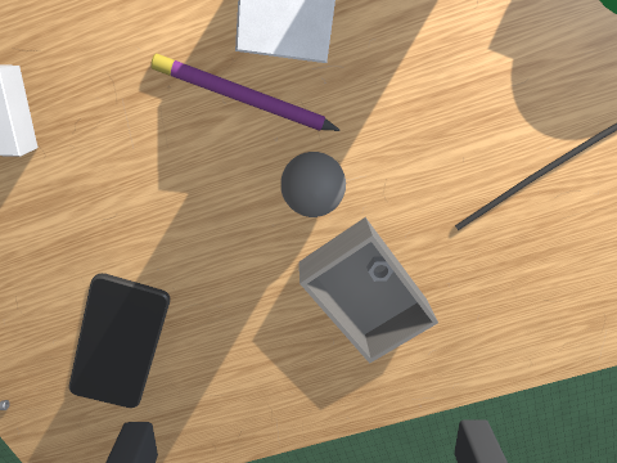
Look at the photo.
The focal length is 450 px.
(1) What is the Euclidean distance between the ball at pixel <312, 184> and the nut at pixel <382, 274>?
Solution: about 12.4 cm
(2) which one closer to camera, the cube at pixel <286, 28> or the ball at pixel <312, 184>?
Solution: the cube
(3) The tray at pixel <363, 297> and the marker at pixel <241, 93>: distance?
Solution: about 20.9 cm
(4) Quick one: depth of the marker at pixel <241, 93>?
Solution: about 33.1 cm
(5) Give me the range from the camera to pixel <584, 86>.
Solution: about 34.9 cm
